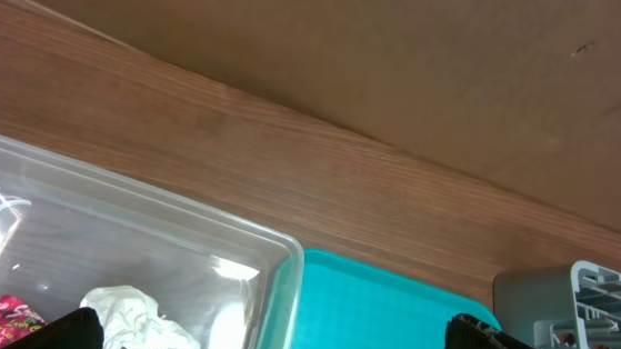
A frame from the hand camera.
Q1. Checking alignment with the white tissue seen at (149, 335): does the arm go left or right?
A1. Left, that's it.

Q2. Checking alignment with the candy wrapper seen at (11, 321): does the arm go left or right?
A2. Left, that's it.

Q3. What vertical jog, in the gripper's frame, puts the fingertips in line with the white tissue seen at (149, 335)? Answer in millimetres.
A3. The up/down move of the end effector in its own frame that lines it up with the white tissue seen at (149, 335) is 175 millimetres down.

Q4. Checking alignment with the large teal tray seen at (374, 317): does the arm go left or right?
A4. Right, that's it.

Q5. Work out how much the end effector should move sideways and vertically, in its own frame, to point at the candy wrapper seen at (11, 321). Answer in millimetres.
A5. The gripper should go 225 millimetres left and 154 millimetres down.

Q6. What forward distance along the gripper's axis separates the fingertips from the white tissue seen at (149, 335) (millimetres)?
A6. Around 163 millimetres forward.

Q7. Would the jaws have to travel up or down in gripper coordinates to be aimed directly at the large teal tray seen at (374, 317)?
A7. You'd move down.

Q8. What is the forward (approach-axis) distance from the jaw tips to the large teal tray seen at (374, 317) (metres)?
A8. About 0.252 metres.

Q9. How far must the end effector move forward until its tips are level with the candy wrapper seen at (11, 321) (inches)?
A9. About 6.2 inches along the axis.

